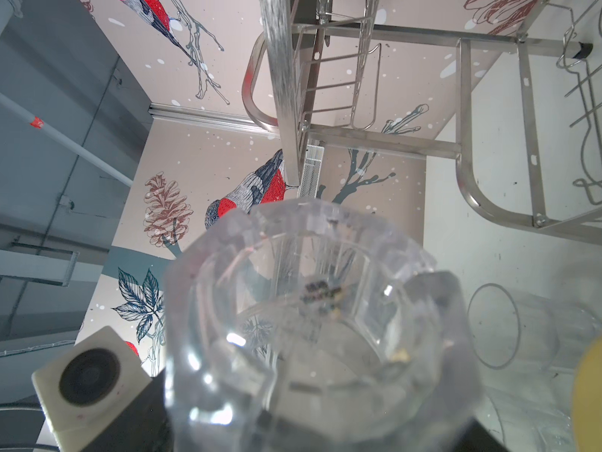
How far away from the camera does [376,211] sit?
797 millimetres

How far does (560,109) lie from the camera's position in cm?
33.6

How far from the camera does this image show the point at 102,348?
0.414ft

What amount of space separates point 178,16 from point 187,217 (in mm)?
497

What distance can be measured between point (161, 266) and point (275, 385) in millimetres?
829

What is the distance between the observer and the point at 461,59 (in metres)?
0.309

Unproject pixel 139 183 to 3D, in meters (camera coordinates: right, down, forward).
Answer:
(-0.543, -0.135, 0.842)

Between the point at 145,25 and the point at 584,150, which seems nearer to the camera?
the point at 584,150

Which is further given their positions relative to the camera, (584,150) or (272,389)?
(584,150)

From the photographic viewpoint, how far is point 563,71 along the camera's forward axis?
34.2 cm

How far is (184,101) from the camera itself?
0.840 metres

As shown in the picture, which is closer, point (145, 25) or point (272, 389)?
point (272, 389)

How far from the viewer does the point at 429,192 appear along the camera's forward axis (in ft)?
2.335

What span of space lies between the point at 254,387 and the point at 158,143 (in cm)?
99.2

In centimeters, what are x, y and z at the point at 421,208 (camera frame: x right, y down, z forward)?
(37.4, -5.0, 79.1)

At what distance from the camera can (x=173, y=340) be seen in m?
0.075

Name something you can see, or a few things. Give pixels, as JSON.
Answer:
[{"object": "clear glass", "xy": [309, 313]}]
